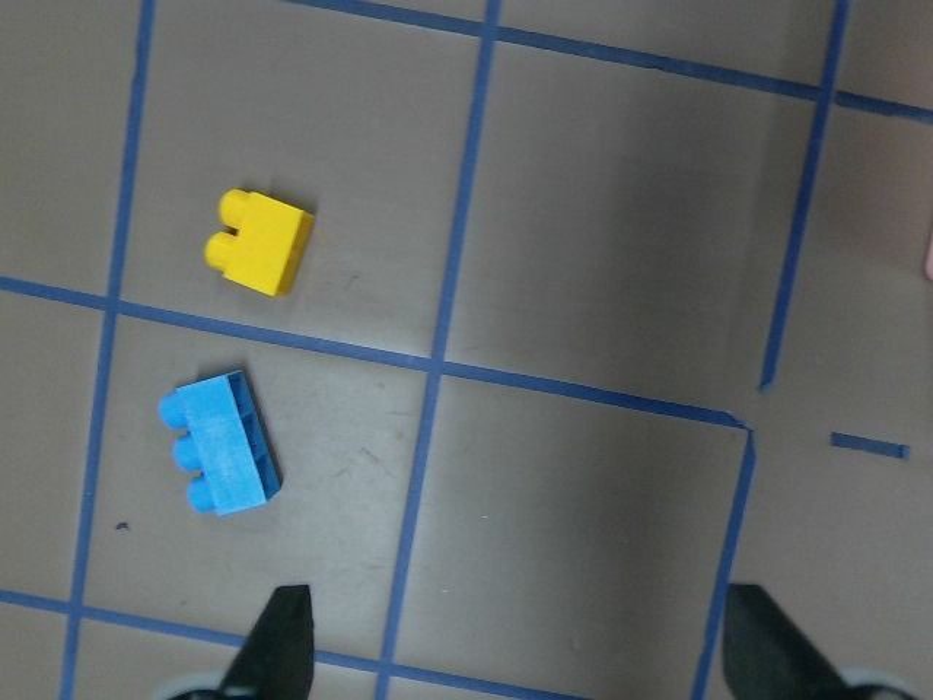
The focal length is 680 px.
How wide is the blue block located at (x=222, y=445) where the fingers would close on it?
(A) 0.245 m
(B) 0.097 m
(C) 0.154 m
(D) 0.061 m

D

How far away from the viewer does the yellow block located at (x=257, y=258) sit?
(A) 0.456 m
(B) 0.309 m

A

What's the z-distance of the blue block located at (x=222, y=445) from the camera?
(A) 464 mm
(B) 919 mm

A

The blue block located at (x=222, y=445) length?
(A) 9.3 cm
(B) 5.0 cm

A

